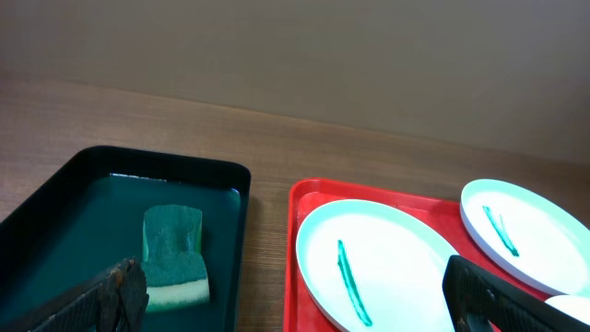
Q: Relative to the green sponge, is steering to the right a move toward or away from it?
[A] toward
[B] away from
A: B
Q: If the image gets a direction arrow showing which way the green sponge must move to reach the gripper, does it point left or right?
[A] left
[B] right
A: B
